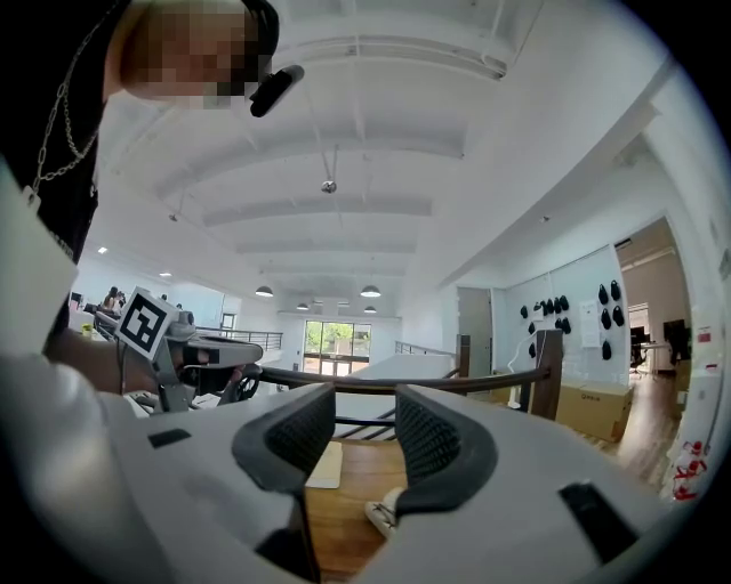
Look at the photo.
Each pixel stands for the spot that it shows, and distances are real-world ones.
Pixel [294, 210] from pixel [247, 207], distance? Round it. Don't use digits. one hundred ten centimetres
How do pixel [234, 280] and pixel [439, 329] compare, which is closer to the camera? pixel [439, 329]
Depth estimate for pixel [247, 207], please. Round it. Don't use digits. two hundred ninety-seven centimetres
